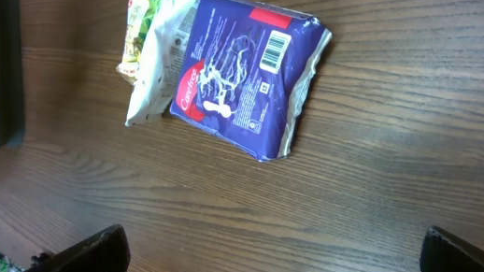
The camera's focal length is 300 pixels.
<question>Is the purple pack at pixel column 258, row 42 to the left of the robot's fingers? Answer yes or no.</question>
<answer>yes</answer>
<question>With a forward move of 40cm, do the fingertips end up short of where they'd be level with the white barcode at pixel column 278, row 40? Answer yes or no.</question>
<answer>no</answer>
